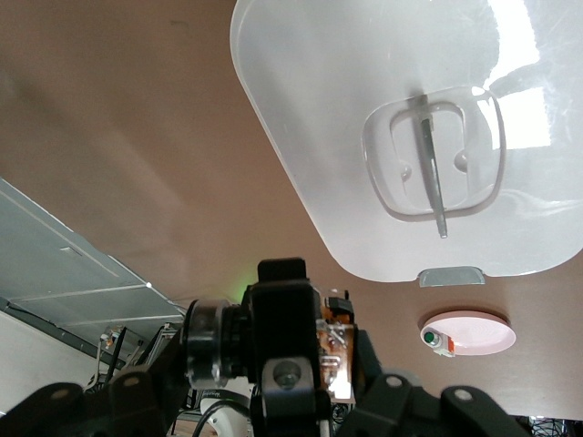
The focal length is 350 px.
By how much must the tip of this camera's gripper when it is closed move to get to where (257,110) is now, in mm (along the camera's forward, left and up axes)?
(101, 18, 147)

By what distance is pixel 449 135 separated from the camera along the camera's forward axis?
9.91 inches

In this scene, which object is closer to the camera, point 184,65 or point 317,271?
point 184,65

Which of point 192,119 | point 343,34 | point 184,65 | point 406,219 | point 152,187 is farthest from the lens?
point 152,187

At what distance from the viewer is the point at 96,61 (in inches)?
17.00

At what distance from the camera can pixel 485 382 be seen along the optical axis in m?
0.946

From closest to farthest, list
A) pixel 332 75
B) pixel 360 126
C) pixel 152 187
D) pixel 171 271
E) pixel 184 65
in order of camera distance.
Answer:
pixel 332 75, pixel 360 126, pixel 184 65, pixel 152 187, pixel 171 271

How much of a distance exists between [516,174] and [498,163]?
0.017 metres

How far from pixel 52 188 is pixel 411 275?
0.645 m

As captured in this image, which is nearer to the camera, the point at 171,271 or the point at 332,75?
the point at 332,75

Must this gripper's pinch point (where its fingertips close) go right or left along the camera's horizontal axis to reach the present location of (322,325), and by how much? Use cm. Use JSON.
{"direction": "right", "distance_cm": 2.1}

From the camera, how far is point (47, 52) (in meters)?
0.434

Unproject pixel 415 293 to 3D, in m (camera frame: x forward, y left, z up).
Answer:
(0.685, -0.236, -0.139)

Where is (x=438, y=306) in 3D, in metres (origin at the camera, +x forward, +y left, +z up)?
(0.704, -0.289, -0.168)

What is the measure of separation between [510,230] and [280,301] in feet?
0.872

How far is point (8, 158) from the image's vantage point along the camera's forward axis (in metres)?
0.608

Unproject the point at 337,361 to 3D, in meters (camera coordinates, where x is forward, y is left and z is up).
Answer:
(0.133, -0.016, -0.053)

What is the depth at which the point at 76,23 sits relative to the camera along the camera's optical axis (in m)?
0.400

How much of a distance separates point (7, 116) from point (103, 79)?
20.7cm

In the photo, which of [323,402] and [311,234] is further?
[311,234]

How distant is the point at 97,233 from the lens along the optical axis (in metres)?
0.739

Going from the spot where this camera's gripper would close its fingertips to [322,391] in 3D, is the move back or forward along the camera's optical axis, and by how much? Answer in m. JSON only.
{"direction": "back", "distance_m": 0.042}

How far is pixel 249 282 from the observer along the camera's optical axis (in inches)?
30.46

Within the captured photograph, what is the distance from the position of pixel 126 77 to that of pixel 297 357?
44.6 cm

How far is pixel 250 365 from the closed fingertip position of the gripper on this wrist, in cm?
3.3

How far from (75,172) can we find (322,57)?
546 millimetres

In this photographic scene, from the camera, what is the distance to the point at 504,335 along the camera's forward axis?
2.342 ft
